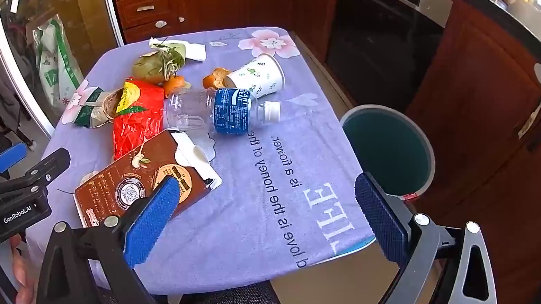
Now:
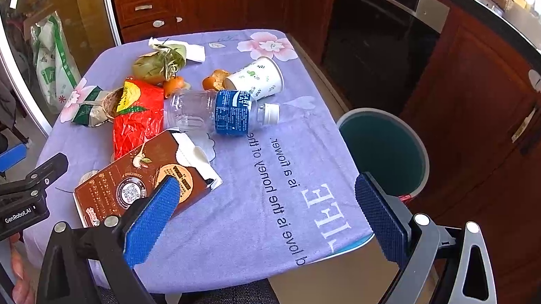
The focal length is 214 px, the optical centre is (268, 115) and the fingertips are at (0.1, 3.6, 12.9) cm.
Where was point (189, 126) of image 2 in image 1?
[189, 125]
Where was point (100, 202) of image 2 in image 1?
[99, 202]
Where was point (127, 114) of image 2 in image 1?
[127, 114]
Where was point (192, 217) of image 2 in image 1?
[192, 217]
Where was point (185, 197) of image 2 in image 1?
[184, 198]
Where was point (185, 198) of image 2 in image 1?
[184, 198]
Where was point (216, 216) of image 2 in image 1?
[217, 216]
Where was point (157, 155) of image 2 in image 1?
[156, 156]
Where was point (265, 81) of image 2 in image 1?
[265, 78]
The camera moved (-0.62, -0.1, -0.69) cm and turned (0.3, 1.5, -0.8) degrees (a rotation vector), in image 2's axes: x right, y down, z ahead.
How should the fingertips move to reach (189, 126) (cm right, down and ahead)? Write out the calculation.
Same point in image 1: (189, 125)
Lens distortion: small
Corrected for the turn = (189, 125) rotated by (-0.3, -1.5, 0.8) degrees = (182, 125)
Disparity in x = 182 − 189 = -7 px, too small to triangulate
Estimated depth ≈ 28.7 cm
Right of the camera ≈ -11.1 cm
Down from the camera ≈ 1.5 cm
Offset = (right, down, depth) − fingertips = (-11.1, 1.5, 28.7) − (0.1, 3.6, 12.9) = (-11.2, -2.1, 15.8) cm
Between the fingers? no
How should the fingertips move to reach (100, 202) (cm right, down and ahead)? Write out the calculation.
Same point in image 1: (99, 202)
Lens distortion: too large to triangulate
Estimated depth ≈ 18.6 cm
Right of the camera ≈ -20.7 cm
Down from the camera ≈ 10.7 cm
Offset = (right, down, depth) − fingertips = (-20.7, 10.7, 18.6) − (0.1, 3.6, 12.9) = (-20.8, 7.1, 5.7) cm
Between the fingers? no
